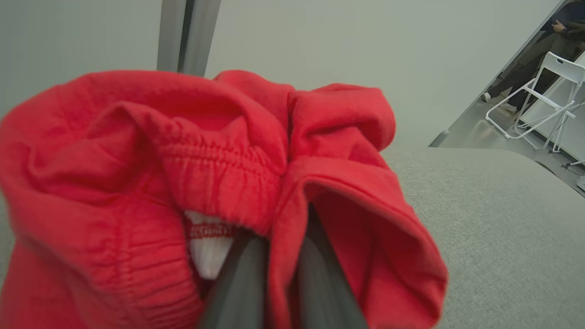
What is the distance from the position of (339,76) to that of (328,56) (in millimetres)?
66

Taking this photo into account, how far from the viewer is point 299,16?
458mm

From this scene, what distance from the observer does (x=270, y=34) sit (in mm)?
458

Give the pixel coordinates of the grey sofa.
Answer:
(508,237)

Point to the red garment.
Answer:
[143, 172]

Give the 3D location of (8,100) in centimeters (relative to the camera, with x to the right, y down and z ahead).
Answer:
(-42.3, -9.6, 34.5)

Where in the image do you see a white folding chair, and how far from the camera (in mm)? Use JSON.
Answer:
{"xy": [546, 92], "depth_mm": 2683}

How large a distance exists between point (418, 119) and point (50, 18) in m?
0.90

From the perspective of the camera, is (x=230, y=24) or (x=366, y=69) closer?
(x=230, y=24)

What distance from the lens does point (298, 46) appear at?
0.50m

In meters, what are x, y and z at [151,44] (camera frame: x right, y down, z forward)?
(-0.217, -0.185, 0.384)

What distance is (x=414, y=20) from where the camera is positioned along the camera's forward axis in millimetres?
578

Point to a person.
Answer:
(568, 17)

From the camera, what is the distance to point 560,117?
269.1cm

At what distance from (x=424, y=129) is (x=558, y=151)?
2965 millimetres

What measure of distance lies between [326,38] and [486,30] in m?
0.49

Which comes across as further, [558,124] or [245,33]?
[558,124]

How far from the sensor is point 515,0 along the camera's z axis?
0.66 metres

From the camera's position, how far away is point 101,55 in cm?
36.4

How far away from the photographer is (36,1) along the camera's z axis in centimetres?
28.9

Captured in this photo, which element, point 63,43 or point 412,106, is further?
point 412,106
